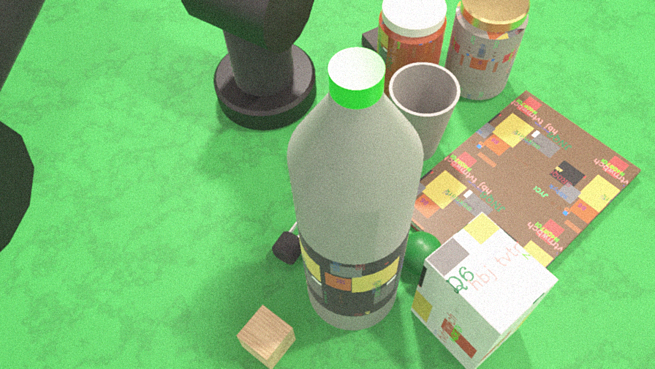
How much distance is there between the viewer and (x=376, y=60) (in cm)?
30.3

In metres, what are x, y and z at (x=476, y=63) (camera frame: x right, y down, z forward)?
(0.164, -0.133, 0.628)

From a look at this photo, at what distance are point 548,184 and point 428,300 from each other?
0.21 meters

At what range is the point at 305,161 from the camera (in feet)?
1.13

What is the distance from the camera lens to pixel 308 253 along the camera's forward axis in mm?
438

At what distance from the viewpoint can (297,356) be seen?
1.744 feet

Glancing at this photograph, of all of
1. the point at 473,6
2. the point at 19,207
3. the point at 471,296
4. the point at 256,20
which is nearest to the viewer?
the point at 19,207

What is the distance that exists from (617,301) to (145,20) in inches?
26.02

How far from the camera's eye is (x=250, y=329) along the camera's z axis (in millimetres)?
510

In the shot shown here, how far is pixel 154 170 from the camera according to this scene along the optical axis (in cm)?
64.6

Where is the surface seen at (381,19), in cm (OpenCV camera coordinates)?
(5.8, -17.8, 61.6)

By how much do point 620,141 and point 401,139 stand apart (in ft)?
1.39

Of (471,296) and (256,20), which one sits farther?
(256,20)

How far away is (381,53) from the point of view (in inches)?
25.10

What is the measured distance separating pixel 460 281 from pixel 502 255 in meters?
0.04

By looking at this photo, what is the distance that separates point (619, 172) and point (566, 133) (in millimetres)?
69

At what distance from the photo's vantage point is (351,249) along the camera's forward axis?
0.39 metres

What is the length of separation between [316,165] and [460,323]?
21.3cm

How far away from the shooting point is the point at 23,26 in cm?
26.6

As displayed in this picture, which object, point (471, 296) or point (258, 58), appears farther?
point (258, 58)

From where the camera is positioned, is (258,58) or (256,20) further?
(258,58)

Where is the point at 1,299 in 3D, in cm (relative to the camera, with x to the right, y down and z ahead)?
(-32.5, 11.4, 57.0)

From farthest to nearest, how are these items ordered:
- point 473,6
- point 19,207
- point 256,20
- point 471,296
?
point 473,6, point 256,20, point 471,296, point 19,207
